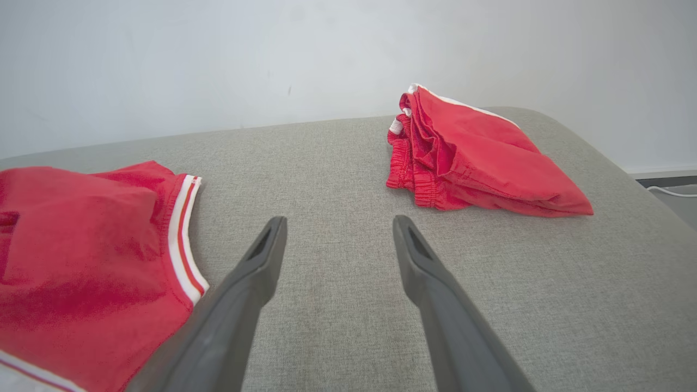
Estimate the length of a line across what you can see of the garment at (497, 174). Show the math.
Actual span ≈ 20.0 cm
Endpoints: (388, 133), (592, 211)
Apparent span = sqrt((592 - 388)^2 + (211 - 133)^2) = 218 px
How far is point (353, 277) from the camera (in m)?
0.195
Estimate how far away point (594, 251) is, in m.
0.206
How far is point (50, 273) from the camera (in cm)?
11.9
